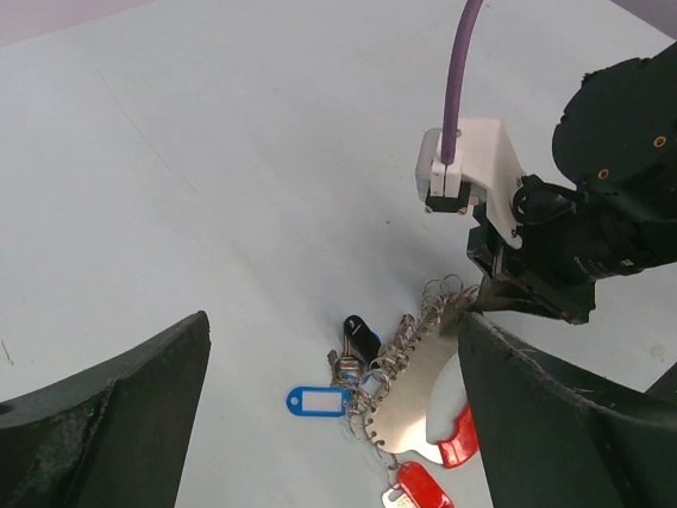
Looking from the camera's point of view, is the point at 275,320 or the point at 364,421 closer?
the point at 364,421

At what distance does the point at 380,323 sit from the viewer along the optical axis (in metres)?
0.383

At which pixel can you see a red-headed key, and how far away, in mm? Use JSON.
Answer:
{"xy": [424, 494], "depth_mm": 314}

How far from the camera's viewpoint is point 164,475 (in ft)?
0.363

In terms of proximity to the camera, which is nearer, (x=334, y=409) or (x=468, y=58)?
(x=334, y=409)

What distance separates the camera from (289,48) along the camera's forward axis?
1.857 feet

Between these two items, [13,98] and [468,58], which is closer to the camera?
[13,98]

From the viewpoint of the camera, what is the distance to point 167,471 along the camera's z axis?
113 millimetres

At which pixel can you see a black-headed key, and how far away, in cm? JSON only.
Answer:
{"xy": [362, 334], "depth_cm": 36.9}

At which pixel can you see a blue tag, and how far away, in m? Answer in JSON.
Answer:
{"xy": [323, 401], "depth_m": 0.345}

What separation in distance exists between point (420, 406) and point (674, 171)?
23.0 centimetres

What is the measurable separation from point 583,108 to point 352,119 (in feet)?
1.060

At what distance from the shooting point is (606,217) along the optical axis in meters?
0.247

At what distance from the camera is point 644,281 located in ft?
1.392

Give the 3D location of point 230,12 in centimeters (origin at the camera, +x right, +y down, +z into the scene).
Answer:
(-13.7, -30.5, 59.4)

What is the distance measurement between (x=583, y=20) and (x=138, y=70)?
22.94 inches

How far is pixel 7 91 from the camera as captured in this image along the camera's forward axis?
48.7cm

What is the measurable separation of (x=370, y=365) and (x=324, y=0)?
501mm

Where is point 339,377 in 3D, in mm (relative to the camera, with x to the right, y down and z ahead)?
(1, 95, 354)

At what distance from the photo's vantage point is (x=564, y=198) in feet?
0.880

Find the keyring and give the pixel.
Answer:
[412,396]
